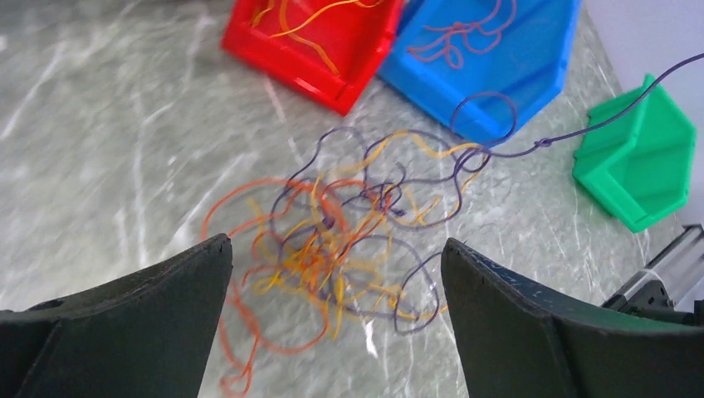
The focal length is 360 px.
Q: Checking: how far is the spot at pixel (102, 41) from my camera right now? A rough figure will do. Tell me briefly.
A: Roughly 28 centimeters from the viewpoint.
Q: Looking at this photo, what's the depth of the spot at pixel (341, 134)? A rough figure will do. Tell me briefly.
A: Depth: 35 centimeters.
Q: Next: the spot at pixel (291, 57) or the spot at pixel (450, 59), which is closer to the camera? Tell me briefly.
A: The spot at pixel (291, 57), I think.
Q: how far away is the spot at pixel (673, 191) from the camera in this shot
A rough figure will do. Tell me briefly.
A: That's 47 centimeters.
